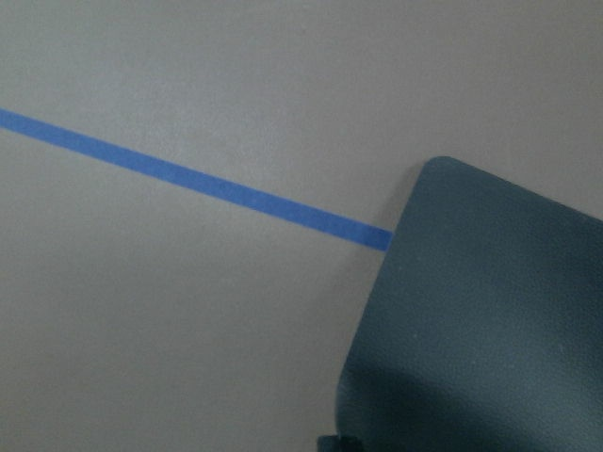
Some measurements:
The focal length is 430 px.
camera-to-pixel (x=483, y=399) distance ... 16.6 cm
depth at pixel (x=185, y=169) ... 21.8 cm
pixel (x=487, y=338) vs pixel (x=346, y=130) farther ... Pixel (x=346, y=130)
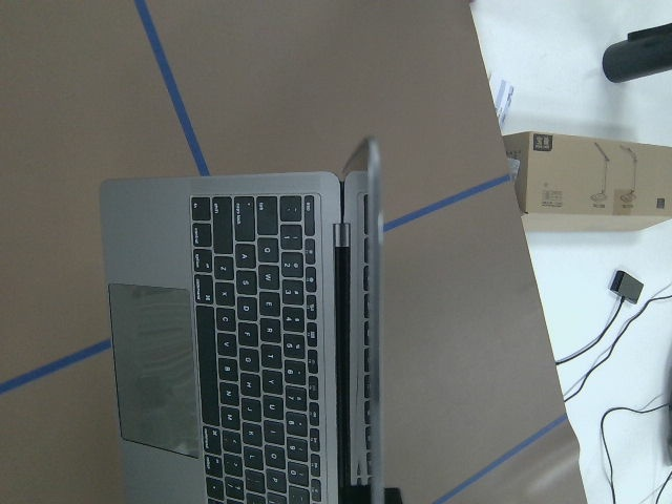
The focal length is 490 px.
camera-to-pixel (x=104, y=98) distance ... 48.4 cm
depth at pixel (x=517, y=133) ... 77.2 cm
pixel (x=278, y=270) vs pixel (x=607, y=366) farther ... Pixel (x=607, y=366)
